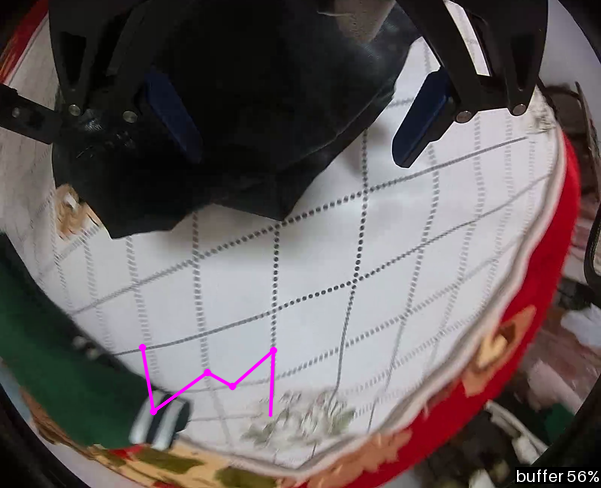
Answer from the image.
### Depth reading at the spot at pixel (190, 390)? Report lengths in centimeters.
16cm

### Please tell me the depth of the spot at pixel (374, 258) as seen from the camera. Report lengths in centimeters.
16cm

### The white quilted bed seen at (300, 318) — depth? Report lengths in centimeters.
16cm

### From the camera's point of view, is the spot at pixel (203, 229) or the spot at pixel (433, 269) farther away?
the spot at pixel (433, 269)

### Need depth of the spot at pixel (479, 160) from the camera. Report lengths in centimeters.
15cm

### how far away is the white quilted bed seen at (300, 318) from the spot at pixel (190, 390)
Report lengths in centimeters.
13cm

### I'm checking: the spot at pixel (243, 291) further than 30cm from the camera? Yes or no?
no

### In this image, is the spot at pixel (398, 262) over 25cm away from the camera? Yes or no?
no

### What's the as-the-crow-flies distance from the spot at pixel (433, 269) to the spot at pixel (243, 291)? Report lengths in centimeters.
15cm

